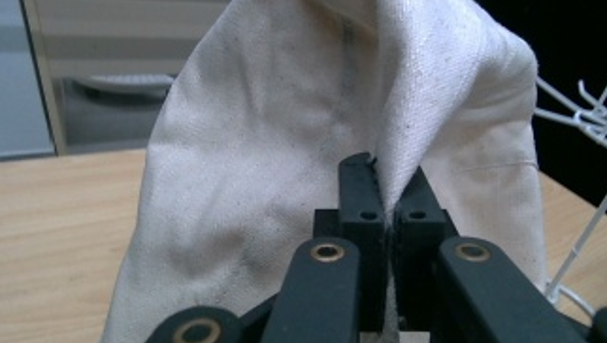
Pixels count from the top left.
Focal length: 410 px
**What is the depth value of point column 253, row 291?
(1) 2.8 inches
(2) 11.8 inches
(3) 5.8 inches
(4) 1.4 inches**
(3) 5.8 inches

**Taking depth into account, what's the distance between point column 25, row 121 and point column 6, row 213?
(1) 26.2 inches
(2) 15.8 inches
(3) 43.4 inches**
(3) 43.4 inches

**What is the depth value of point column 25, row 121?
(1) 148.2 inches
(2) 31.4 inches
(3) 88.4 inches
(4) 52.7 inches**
(4) 52.7 inches

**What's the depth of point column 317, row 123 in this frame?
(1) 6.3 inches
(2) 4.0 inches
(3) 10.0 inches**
(1) 6.3 inches

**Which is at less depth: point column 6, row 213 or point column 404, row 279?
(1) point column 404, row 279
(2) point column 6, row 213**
(1) point column 404, row 279

